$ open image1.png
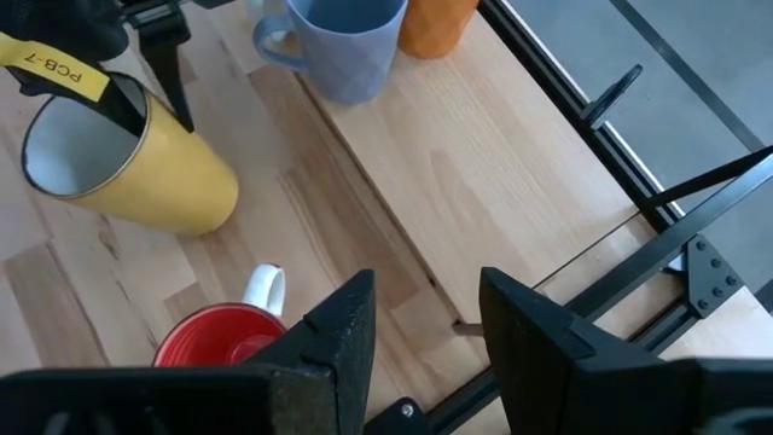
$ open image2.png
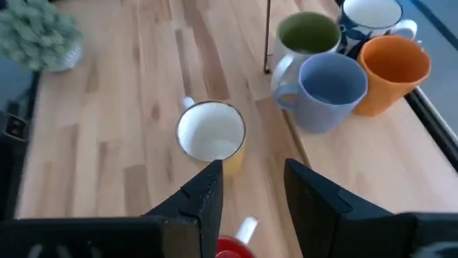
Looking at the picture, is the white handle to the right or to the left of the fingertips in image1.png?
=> left
